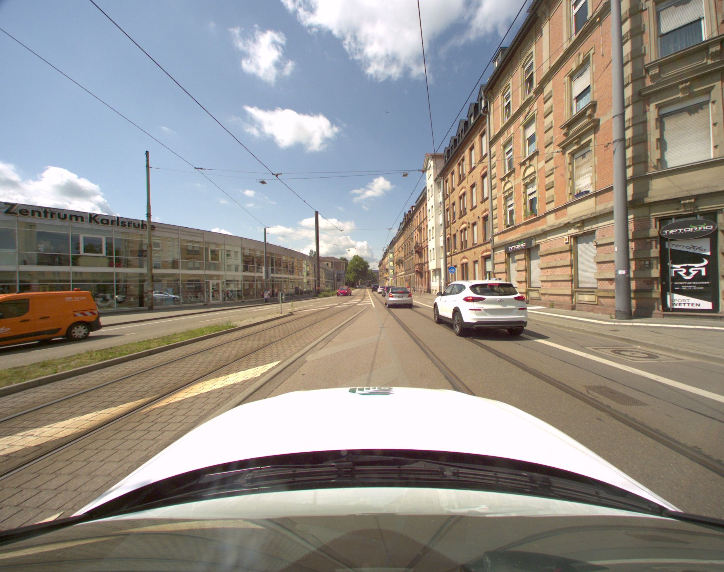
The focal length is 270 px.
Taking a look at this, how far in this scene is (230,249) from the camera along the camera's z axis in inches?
1185

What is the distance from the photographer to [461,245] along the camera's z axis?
2705cm

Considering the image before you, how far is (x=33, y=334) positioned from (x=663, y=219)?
20.9m

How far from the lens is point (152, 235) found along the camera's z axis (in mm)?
22363

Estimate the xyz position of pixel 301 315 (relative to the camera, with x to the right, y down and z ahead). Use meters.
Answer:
(-3.60, 1.68, 14.89)

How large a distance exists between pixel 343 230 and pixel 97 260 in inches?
713

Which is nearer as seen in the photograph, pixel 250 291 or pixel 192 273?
pixel 192 273

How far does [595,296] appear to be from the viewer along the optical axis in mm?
11344

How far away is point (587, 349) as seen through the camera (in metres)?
6.20

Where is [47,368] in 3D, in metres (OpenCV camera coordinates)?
(-6.42, 1.67, 5.45)

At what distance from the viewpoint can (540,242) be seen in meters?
14.7

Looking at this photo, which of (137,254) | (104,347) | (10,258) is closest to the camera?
(104,347)

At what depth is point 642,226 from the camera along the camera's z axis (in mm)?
9362

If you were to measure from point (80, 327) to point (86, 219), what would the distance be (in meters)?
14.9

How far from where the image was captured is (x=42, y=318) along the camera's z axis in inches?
345

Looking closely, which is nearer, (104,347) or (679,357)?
(679,357)

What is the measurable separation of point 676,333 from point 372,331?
26.7 ft

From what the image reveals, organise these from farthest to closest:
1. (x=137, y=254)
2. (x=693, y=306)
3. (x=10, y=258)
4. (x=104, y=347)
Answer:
(x=137, y=254)
(x=10, y=258)
(x=693, y=306)
(x=104, y=347)

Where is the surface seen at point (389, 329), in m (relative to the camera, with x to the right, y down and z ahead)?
(0.78, 1.56, 9.35)

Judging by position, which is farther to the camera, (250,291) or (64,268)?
(250,291)

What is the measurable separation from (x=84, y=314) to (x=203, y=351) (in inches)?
279

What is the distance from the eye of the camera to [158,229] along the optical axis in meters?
22.7

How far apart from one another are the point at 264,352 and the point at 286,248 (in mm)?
34700
